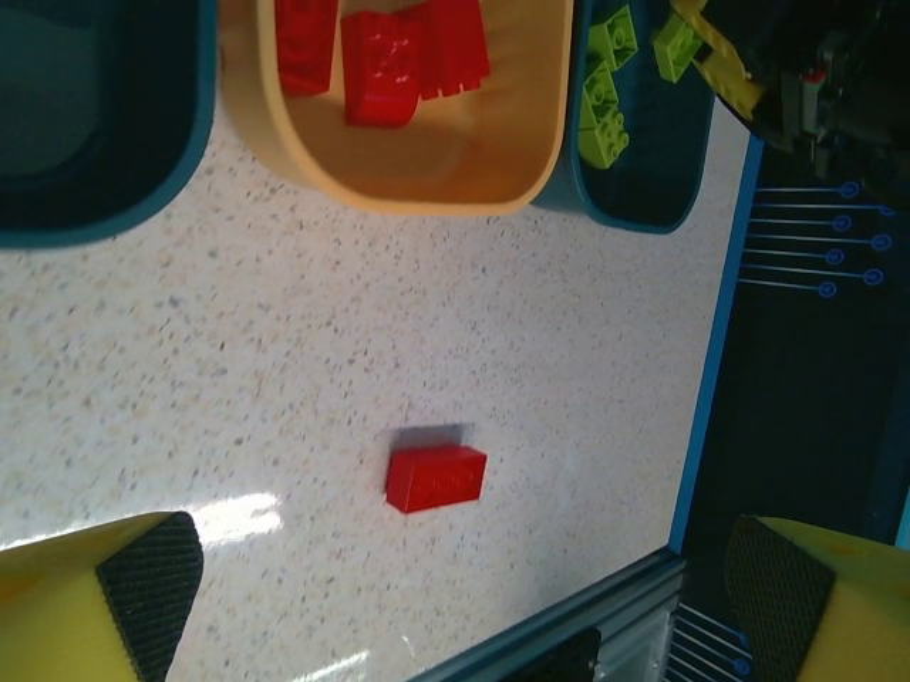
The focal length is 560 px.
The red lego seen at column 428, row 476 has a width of 0.036 meters.
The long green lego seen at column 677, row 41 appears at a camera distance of 0.290 meters.
